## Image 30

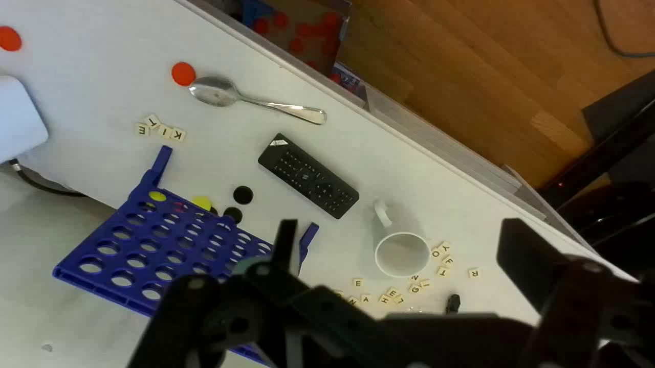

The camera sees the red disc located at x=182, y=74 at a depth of 53 centimeters.
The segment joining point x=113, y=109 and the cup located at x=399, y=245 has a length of 48 centimeters.
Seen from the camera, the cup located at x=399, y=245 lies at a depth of 59 centimeters.
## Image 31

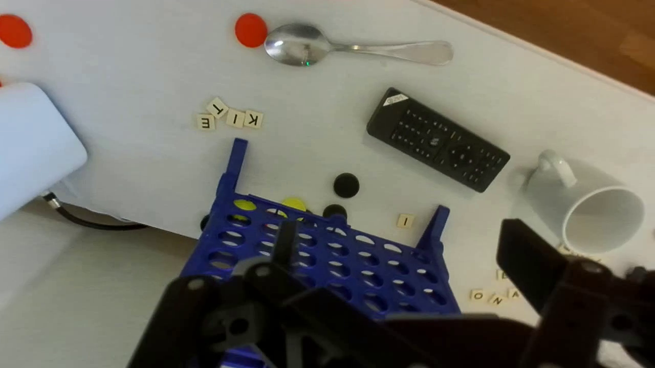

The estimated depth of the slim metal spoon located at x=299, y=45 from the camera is 37 centimeters.
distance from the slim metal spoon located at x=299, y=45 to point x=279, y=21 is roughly 4 centimeters
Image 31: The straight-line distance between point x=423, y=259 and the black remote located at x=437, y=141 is 14 centimeters.
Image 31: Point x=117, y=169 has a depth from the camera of 46 centimeters.
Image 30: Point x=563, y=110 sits 118 centimeters from the camera.
